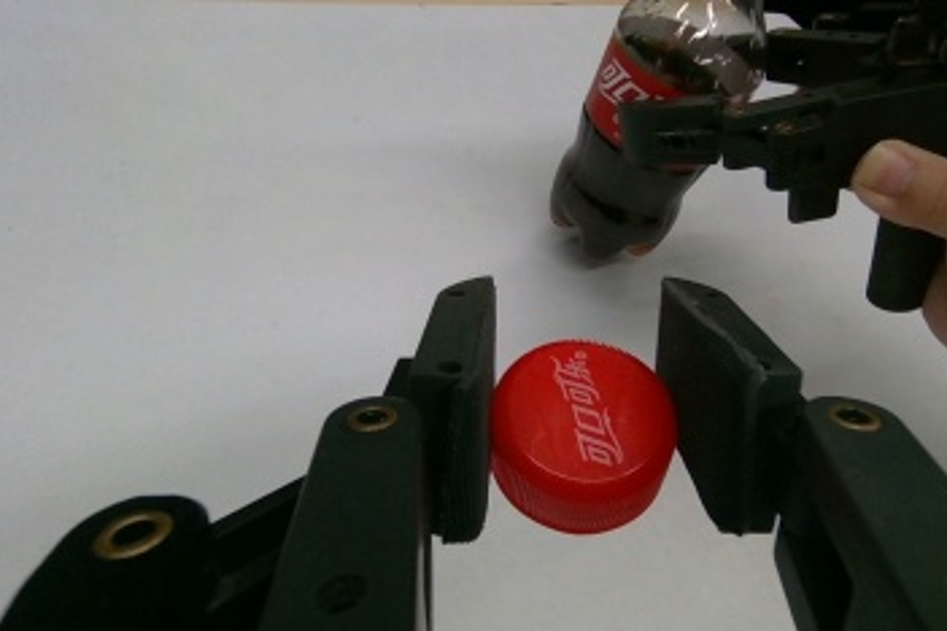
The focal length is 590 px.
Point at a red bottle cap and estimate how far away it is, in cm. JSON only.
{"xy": [584, 435], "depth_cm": 8.8}
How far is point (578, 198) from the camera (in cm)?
27.4
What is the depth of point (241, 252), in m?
0.256
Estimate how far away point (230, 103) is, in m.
0.300
